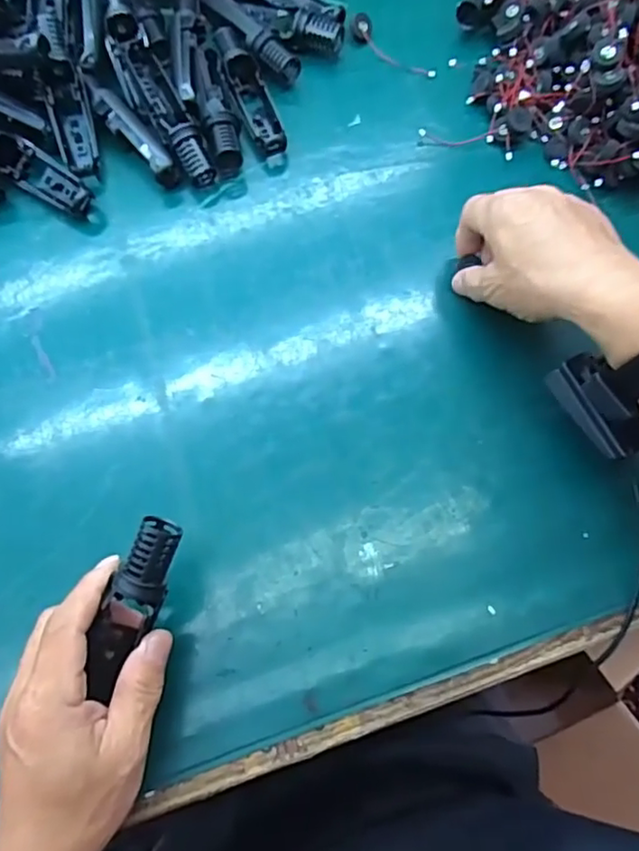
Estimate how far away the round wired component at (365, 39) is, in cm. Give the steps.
Opposite edges: (354, 16), (431, 79)
Physical size ≈ 8.9 cm
Size in pixels = √((431 − 354)² + (79 − 16)²) = 99 px
Focal length ≈ 580 px
Depth = focal length × physical size ÷ size in pixels = 580 × 8.9 ÷ 99 = 52.1 cm
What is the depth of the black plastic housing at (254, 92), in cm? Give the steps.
Opposite edges: (222, 26), (275, 156)
Physical size ≈ 11.9 cm
Size in pixels = √((275 − 222)² + (156 − 26)²) = 140 px
Depth = focal length × physical size ÷ size in pixels = 580 × 11.9 ÷ 140 = 49.3 cm
